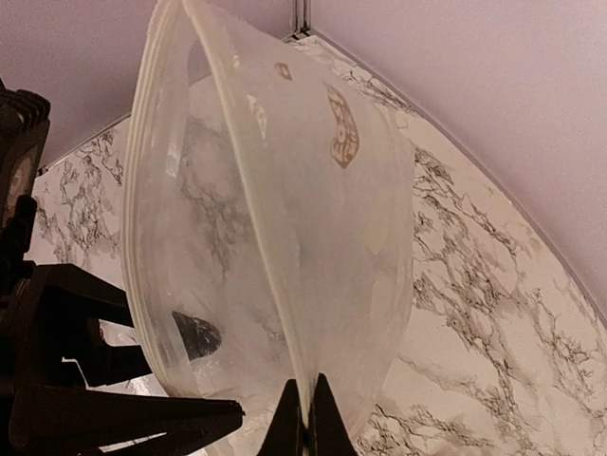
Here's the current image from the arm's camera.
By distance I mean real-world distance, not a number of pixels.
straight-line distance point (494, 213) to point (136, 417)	0.50m
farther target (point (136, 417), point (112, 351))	point (112, 351)
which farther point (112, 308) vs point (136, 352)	point (136, 352)
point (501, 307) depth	0.37m
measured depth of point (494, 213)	0.43m
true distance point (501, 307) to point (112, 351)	0.43m
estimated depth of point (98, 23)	0.41m
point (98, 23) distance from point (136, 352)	0.55m
